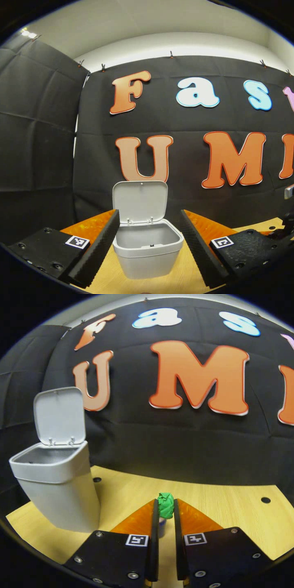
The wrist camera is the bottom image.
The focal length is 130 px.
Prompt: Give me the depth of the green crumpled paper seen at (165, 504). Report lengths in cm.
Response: Its depth is about 12 centimetres.

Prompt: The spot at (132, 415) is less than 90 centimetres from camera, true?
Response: yes

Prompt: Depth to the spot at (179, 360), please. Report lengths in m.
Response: Roughly 0.35 metres from the viewpoint.

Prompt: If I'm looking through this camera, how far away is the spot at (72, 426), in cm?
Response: That's 36 centimetres.

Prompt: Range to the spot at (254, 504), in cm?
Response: Somewhere near 32 centimetres.

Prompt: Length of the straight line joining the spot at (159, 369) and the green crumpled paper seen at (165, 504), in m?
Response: Around 0.44 metres.

